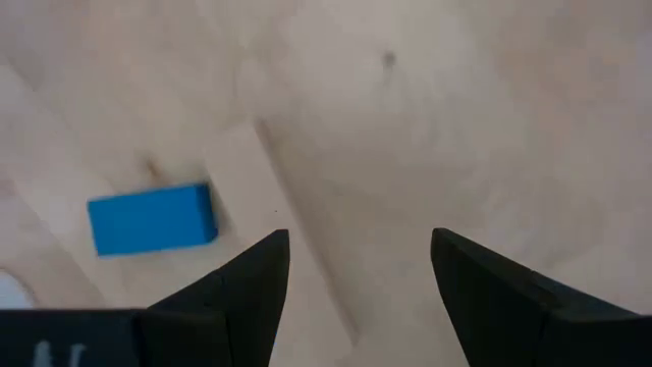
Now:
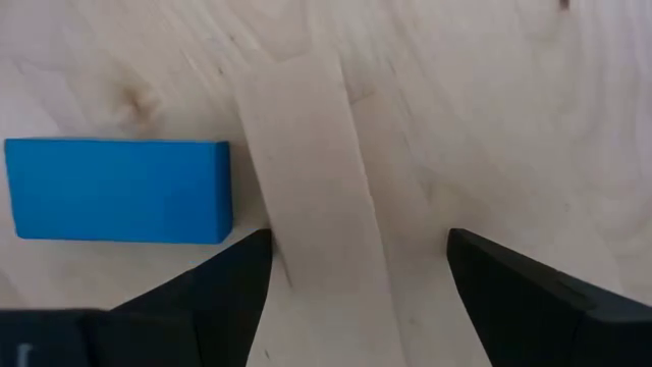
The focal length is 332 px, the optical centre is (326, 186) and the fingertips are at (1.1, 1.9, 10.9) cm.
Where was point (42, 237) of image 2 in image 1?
[111, 252]
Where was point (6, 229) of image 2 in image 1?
[92, 255]
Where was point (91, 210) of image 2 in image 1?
[135, 233]
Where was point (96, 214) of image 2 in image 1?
[138, 235]
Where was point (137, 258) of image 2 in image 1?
[165, 262]
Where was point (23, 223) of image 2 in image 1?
[102, 249]
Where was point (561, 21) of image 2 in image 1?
[392, 73]
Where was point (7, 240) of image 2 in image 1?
[94, 261]
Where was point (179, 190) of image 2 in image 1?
[180, 213]
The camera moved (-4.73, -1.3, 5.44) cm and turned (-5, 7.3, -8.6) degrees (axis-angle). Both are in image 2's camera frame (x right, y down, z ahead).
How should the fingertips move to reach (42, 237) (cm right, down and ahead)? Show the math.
In image 1: (111, 252)
Lens distortion: small
Without the rotation = (111, 252) rotated by (5, -7.3, 8.6) degrees = (42, 188)
Shift in y = 188 − 237 = -49 px
Pixels from centre = 188 − 186 = 2 px
Depth = (focal length × move down − pixels from centre × move ahead) ÷ shift = (332 × (-1.3) − 2 × 5.44) ÷ (-49) = (-431.6 − 10.88) ÷ (-49) = -442.48 ÷ (-49) = 9.0 cm
Right of the camera ≈ -7.9 cm
Down from the camera ≈ 1.4 cm
Offset = (right, down, depth) − fingertips = (-7.9, 1.4, 9.0) − (1.1, 1.9, 10.9) = (-9.0, -0.5, -1.9) cm
If I closed now, would that point be between the fingertips? no
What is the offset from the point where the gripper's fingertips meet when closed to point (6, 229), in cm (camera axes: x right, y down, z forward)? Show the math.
In image 1: (92, 255)
Lens distortion: small
Without the rotation = (92, 255) rotated by (5, -7.3, 8.6) degrees = (19, 189)
Shift in y = 189 − 229 = -40 px
Pixels from centre = 189 − 186 = 3 px
Depth = (focal length × move down − pixels from centre × move ahead) ÷ shift = (332 × (-1.3) − 3 × 5.44) ÷ (-40) = (-431.6 − 16.32) ÷ (-40) = -447.92 ÷ (-40) = 11.2 cm
Right of the camera = (x − centre x) × depth ÷ focal length = (6 − 326) × 11.2 ÷ 332 = -10.8 cm
Down from the camera = (y − centre y) × depth ÷ focal length = (229 − 186) × 11.2 ÷ 332 = 1.5 cm
Offset = (right, down, depth) − fingertips = (-10.8, 1.5, 11.2) − (1.1, 1.9, 10.9) = (-11.9, -0.4, 0.3) cm
If I closed now, would that point be between the fingertips? no
